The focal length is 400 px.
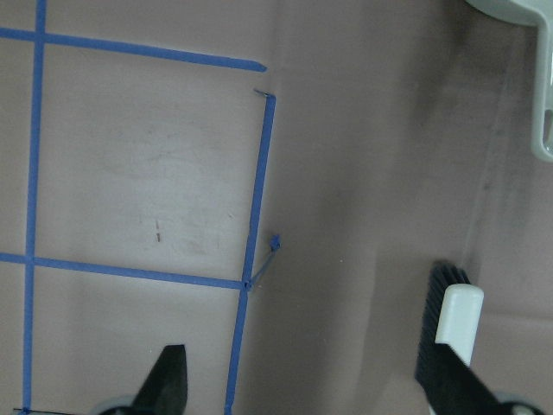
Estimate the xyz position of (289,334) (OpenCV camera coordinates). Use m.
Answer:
(0.013, 0.144, 0.463)

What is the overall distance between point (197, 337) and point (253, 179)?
0.195m

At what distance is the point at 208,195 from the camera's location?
1.426 feet

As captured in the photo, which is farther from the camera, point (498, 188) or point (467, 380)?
point (498, 188)

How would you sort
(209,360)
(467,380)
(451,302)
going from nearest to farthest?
(467,380)
(451,302)
(209,360)

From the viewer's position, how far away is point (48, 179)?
1.408 feet

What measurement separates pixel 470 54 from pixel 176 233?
0.362 meters

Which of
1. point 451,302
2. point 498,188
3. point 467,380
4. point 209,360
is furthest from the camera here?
point 209,360

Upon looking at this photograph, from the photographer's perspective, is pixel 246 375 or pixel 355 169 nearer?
pixel 355 169

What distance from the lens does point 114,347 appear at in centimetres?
46.3

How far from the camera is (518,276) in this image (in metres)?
0.455

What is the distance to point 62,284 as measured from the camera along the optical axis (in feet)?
1.475

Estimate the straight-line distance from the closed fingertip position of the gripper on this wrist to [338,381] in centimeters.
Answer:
35.1

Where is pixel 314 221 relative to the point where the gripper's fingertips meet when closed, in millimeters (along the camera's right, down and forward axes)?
(27, -44, 281)

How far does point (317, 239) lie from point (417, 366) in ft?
0.640

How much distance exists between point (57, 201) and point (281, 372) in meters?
0.317

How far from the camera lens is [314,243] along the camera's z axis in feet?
1.460

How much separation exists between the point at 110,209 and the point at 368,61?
316mm

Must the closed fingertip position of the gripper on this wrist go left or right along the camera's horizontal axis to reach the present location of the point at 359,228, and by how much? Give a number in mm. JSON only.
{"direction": "right", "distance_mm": 77}

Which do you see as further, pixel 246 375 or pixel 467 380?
pixel 246 375

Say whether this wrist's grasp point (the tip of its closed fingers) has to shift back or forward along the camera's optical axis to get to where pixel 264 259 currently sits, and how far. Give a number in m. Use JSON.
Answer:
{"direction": "forward", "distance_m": 0.288}

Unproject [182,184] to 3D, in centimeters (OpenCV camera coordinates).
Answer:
(-10.4, -2.7, 43.2)

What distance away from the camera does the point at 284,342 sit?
46.5 cm

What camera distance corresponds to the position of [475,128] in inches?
16.75

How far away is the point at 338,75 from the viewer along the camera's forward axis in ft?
1.360

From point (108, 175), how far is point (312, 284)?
25.3 cm

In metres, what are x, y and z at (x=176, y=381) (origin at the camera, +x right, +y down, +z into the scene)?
(-0.033, 0.056, 0.130)
